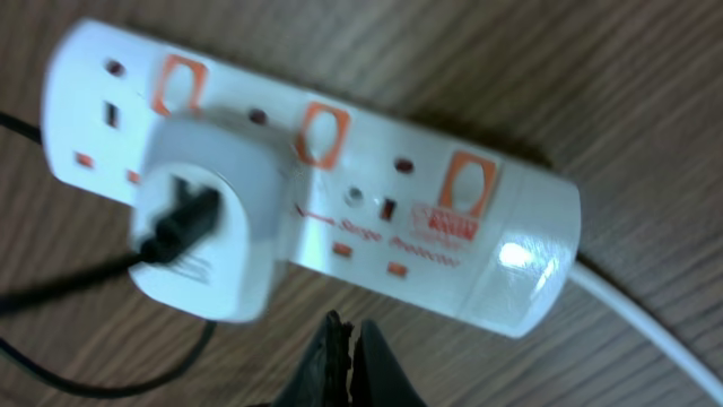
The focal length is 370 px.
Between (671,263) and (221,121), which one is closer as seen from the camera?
(221,121)

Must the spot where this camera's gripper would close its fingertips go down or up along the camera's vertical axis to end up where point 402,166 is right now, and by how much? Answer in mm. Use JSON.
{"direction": "up", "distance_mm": 47}

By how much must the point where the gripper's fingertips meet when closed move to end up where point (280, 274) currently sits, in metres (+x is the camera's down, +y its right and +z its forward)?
(-0.008, -0.029, 0.043)

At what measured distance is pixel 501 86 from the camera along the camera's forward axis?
0.14 m

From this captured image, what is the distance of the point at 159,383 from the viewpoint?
0.22 m

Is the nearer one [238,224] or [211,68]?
[238,224]

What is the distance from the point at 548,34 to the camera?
130 millimetres

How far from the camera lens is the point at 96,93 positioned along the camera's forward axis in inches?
5.27

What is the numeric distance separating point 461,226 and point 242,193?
76 millimetres

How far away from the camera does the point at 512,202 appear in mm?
129

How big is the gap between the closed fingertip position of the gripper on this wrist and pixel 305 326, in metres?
0.10

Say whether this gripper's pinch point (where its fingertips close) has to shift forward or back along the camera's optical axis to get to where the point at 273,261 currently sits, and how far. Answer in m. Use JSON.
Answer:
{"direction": "forward", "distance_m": 0.024}

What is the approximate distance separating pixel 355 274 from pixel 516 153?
3.17 inches

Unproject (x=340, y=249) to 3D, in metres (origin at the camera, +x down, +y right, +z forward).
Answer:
(0.018, -0.007, 0.142)

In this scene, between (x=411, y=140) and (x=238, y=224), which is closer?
(x=238, y=224)

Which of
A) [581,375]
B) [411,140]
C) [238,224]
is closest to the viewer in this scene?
[238,224]

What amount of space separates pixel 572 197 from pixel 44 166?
23.5 cm

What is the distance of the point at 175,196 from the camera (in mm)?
106

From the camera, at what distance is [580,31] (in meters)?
0.13

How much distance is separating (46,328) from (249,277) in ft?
0.62

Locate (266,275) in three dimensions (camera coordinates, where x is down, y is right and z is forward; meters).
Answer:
(0.024, -0.030, 0.119)

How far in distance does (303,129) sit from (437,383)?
14.9 cm

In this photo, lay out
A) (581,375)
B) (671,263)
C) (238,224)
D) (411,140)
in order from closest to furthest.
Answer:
(238,224)
(411,140)
(671,263)
(581,375)

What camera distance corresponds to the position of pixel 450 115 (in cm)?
14.4

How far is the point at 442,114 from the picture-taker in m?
0.14

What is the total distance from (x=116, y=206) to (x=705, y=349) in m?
0.28

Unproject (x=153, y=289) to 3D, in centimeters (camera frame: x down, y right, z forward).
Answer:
(2.9, -6.8, 12.1)
